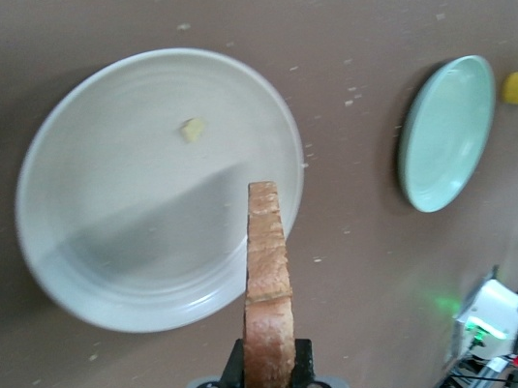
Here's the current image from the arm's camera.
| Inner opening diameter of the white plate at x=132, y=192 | 19.0 centimeters |
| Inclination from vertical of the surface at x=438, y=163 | 84° |
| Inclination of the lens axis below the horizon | 48° |
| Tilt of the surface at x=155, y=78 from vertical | 61° |
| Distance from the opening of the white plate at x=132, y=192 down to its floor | 1.5 centimeters |
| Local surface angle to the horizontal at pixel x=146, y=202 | 3° |
